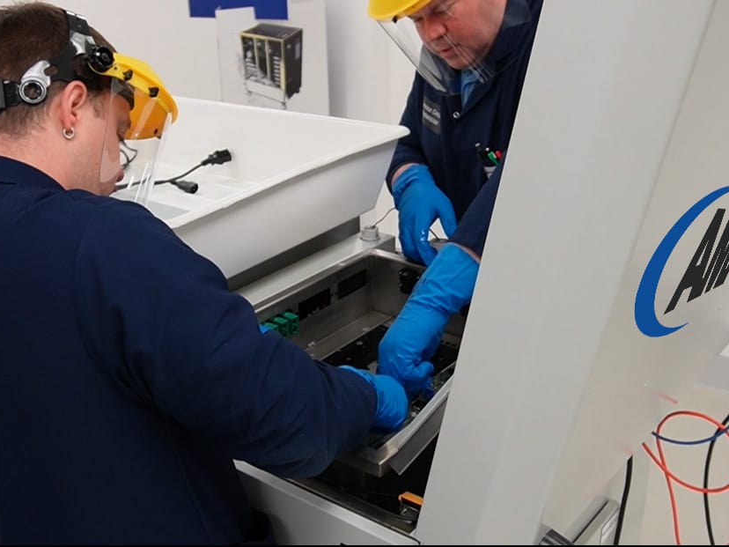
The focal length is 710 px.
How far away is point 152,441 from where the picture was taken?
619 mm

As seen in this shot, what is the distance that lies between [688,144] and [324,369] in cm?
47

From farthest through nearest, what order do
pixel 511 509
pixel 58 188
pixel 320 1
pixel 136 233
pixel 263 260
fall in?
pixel 320 1, pixel 263 260, pixel 58 188, pixel 136 233, pixel 511 509

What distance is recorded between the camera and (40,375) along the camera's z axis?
2.02 feet

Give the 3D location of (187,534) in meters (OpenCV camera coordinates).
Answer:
(-0.12, 0.18, 0.50)

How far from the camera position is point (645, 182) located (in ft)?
1.92

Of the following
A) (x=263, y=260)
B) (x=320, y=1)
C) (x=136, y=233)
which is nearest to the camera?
(x=136, y=233)

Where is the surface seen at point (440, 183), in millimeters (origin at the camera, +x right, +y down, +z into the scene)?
(188, -222, 1776)

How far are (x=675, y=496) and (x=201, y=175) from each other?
4.31 ft

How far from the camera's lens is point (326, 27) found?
107 inches

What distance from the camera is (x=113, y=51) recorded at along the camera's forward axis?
0.95m

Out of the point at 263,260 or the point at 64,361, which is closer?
the point at 64,361

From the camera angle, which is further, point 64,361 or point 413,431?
point 413,431

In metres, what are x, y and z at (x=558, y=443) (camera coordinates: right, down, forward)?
(0.16, 0.14, 0.61)

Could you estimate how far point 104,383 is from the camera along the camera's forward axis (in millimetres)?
645

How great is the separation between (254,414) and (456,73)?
1.01 m

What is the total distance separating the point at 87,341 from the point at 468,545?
39cm

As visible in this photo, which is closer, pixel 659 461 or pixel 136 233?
pixel 136 233

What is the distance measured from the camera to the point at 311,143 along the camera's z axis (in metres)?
1.62

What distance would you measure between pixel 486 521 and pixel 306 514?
30 centimetres

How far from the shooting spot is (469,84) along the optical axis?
58.8 inches

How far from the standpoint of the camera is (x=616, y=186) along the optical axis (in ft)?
1.93

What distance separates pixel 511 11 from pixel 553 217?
33.6 inches
